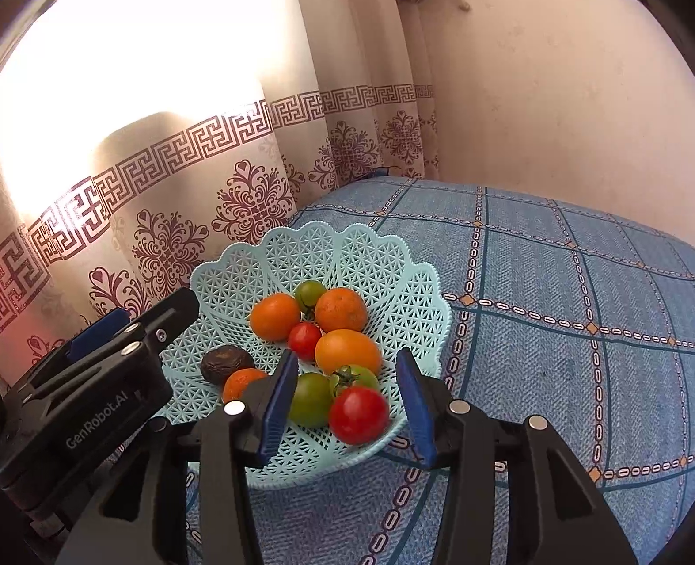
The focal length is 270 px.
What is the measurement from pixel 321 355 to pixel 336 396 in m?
0.039

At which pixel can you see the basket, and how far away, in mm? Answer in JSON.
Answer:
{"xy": [419, 299], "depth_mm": 181}

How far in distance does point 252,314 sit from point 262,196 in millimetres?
196

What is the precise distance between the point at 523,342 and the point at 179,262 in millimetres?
401

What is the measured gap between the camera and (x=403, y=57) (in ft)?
1.578

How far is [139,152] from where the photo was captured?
22.6 cm

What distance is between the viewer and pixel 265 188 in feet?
1.107

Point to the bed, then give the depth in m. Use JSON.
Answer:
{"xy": [570, 313], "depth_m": 0.182}

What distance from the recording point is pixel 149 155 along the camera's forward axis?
240mm

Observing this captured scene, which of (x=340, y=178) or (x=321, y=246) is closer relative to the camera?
(x=321, y=246)

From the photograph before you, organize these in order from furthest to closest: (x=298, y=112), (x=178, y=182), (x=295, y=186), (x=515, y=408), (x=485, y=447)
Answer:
(x=295, y=186) > (x=298, y=112) > (x=178, y=182) > (x=515, y=408) > (x=485, y=447)

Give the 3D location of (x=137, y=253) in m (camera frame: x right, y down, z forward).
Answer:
(-0.242, -0.035, 0.244)

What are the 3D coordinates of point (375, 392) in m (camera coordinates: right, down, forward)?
(0.013, 0.051, 0.118)

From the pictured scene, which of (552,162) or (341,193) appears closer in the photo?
(341,193)

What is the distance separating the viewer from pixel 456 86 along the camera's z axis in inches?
28.77

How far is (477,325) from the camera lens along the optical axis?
19.6 centimetres

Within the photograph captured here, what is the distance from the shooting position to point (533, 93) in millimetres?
593

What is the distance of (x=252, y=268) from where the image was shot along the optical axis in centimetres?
24.7

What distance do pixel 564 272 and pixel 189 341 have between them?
362 millimetres
